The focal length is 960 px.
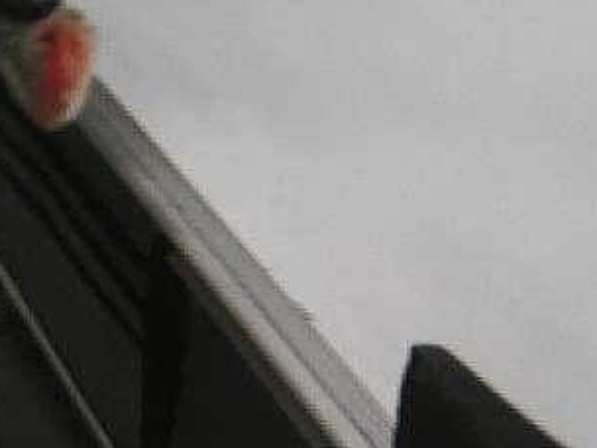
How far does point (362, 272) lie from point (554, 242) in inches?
2.49

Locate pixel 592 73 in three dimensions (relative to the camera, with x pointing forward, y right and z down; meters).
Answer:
(0.324, 0.095, -0.049)

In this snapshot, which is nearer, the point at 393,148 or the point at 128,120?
the point at 393,148

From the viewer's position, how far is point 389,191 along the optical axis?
0.340 metres

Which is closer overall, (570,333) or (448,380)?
(448,380)

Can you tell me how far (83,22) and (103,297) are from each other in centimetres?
41.9

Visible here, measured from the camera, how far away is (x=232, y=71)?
37.9 cm

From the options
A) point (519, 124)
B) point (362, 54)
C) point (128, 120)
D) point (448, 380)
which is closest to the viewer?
point (448, 380)

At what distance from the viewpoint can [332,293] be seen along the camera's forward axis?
1.110ft

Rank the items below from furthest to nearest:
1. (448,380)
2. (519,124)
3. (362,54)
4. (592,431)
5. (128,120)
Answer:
(128,120) → (362,54) → (519,124) → (592,431) → (448,380)

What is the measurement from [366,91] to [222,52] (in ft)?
0.216

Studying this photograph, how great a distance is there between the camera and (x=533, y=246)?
1.038 ft

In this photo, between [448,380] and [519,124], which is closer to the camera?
[448,380]

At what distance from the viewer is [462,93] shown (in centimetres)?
33.9

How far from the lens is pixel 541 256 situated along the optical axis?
0.315 metres

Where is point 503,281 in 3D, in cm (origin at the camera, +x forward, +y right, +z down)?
(31.7, 6.5, 1.8)

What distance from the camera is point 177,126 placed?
382mm

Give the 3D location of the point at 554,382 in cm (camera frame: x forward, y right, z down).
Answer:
(30.4, 7.6, 4.7)

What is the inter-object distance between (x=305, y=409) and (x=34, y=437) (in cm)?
92.3

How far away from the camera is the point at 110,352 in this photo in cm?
66.4

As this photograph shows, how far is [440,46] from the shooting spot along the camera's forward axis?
347 millimetres

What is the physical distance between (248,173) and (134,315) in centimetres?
24.9

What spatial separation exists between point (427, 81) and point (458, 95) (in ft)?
0.042
